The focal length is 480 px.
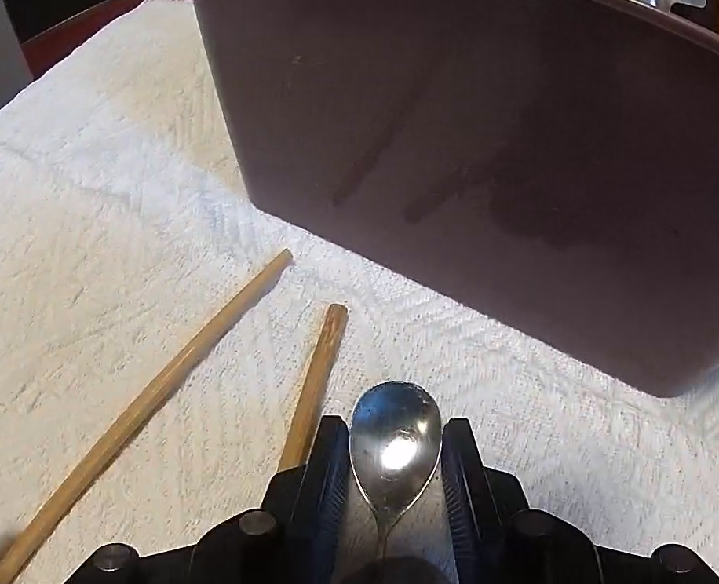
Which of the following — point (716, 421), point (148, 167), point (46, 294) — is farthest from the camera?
point (148, 167)

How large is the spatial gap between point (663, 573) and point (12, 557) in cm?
17.1

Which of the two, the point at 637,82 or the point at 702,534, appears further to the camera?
the point at 702,534

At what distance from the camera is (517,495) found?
9.0cm

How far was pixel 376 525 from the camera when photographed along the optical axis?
0.114 m

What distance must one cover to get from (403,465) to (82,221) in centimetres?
16.2

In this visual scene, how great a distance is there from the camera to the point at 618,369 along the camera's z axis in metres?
0.129

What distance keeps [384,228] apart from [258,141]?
0.049 metres

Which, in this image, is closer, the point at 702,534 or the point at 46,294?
the point at 702,534

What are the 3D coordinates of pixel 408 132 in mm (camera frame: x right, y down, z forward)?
(11, -37, 109)

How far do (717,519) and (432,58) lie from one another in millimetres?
148

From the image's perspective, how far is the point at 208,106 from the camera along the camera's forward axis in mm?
219

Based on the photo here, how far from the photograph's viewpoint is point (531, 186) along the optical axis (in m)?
0.100

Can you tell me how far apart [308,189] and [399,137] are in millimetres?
47

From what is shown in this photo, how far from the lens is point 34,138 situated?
0.223 metres

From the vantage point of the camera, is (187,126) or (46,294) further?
(187,126)

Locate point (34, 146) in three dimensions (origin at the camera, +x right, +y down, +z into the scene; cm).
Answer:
(-18.3, -8.2, 21.8)

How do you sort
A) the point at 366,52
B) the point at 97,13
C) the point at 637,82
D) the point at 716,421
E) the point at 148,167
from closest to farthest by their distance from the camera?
1. the point at 637,82
2. the point at 366,52
3. the point at 716,421
4. the point at 148,167
5. the point at 97,13

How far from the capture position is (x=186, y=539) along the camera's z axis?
0.113 m

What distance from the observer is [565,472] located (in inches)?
4.67

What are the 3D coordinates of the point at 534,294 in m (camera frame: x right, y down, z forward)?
(0.048, 0.001, 0.127)

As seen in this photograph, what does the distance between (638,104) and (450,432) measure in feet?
0.275

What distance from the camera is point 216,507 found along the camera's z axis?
0.387 ft
